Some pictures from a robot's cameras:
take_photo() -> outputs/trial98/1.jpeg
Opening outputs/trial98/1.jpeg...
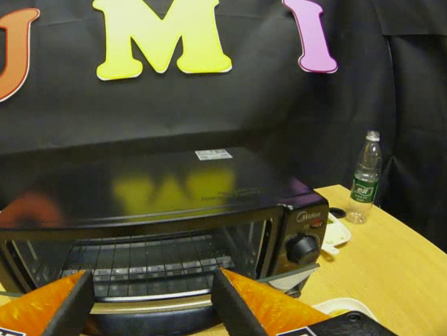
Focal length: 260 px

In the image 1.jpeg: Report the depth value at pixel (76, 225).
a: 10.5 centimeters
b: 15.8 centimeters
b
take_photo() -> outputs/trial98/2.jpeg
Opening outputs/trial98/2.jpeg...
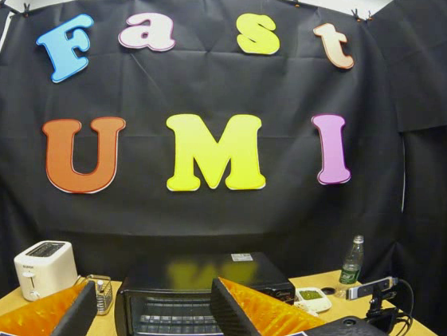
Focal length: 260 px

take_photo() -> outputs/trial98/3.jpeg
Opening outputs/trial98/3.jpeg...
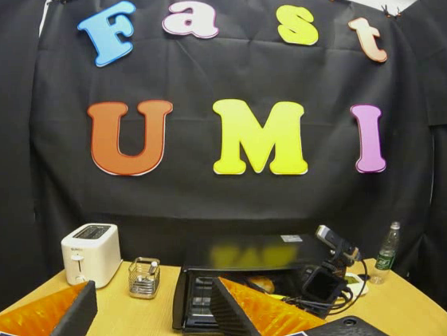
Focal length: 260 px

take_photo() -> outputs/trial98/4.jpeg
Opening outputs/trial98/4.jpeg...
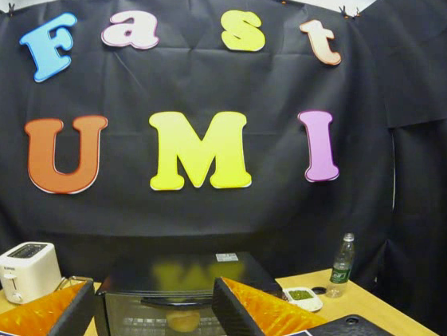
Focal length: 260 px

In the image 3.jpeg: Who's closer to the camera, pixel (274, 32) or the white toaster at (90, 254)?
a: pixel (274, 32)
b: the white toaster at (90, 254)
b
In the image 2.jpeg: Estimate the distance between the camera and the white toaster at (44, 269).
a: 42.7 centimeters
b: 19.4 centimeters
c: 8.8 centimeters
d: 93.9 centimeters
a
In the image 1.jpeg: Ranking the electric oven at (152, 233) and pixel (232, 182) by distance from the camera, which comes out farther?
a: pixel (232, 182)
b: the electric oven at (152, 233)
a
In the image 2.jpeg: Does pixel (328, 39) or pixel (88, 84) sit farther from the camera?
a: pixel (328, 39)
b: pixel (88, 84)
a
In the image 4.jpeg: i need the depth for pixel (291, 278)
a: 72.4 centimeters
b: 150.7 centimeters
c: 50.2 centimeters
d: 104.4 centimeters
a
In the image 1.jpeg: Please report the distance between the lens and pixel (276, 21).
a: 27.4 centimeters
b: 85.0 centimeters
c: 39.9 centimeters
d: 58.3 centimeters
d
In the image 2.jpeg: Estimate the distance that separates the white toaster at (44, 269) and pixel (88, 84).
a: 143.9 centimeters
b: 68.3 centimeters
b
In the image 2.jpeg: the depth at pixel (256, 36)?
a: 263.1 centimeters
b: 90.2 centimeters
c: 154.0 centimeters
b
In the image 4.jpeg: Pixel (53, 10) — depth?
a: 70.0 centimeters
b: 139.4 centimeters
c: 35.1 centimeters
a
